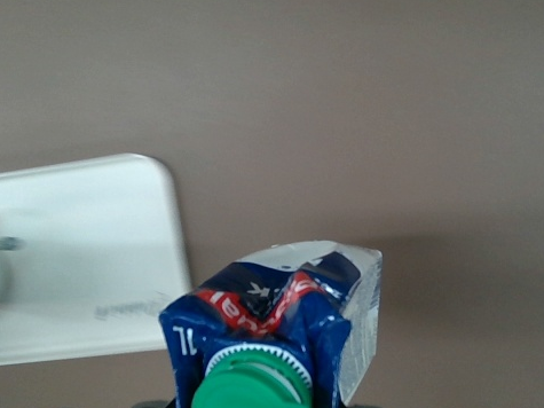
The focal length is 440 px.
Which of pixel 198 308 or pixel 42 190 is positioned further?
pixel 42 190

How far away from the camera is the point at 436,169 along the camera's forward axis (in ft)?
1.499

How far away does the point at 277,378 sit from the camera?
0.108 m

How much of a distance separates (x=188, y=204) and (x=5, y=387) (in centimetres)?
33.4

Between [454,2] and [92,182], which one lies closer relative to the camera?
[454,2]

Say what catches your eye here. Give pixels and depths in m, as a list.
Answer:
- milk (273, 331): 0.124 m

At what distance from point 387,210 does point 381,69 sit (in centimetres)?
14.5

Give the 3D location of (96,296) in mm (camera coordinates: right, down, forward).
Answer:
(-202, 107, 517)

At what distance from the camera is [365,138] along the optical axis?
0.461m

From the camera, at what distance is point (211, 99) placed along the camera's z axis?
475mm

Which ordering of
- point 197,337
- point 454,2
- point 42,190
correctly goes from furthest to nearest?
point 42,190 > point 454,2 > point 197,337

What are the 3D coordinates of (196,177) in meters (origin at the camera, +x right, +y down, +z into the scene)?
(-0.081, -0.029, 0.487)

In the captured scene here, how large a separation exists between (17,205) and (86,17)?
22.1 cm

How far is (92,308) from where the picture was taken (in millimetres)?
521

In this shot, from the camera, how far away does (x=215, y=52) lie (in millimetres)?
468

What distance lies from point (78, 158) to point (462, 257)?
432 mm

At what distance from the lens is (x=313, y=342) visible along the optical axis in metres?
0.121

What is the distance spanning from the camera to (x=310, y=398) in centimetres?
11.2
